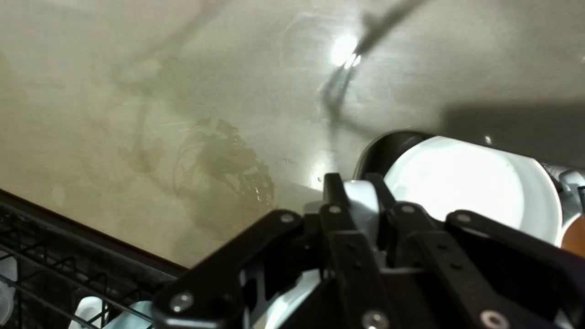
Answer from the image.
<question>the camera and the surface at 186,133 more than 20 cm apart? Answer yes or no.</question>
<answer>yes</answer>
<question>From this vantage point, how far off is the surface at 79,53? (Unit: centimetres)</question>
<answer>Somewhere near 29.3 cm.</answer>
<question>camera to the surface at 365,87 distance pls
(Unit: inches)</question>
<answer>The depth is 8.7 in.</answer>
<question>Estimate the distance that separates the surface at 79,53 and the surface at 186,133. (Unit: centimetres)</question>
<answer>It comes to 12.5 cm.</answer>
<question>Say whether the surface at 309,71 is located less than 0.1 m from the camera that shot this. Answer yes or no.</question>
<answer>no</answer>
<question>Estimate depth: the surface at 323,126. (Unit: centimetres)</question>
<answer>Somewhere near 23.4 cm.</answer>
